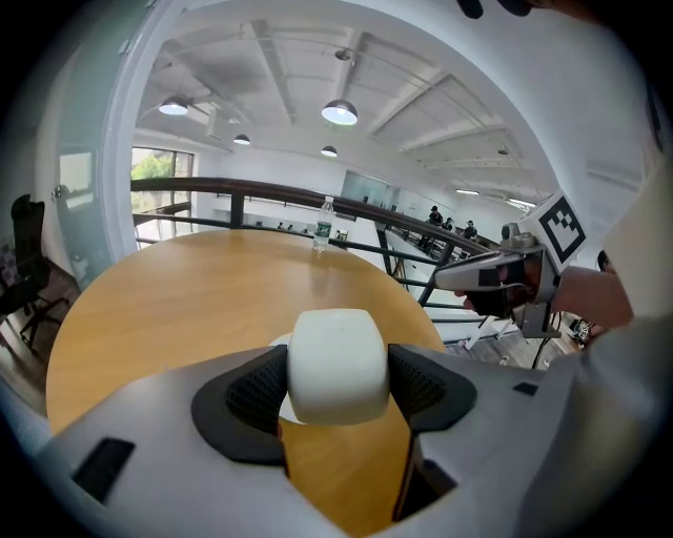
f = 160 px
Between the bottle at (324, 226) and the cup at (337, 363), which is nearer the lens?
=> The cup.
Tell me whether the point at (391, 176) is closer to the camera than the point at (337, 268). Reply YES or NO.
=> NO.
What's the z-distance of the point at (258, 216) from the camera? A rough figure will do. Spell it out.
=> Five hundred eighty-six centimetres.
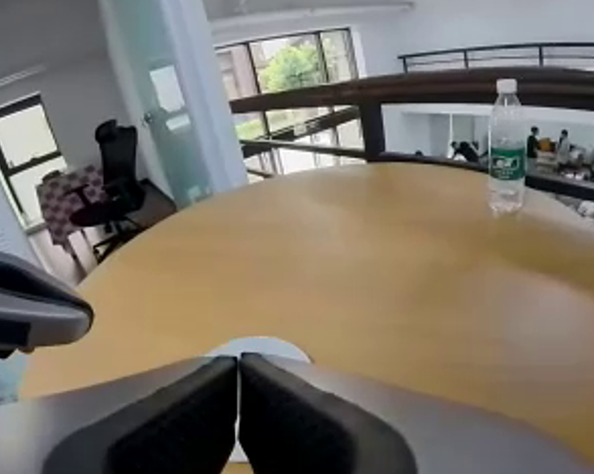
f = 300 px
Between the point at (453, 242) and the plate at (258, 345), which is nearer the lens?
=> The plate at (258, 345).
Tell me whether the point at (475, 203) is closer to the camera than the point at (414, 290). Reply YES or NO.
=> NO.
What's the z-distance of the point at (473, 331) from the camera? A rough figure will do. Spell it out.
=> Thirty-four centimetres.
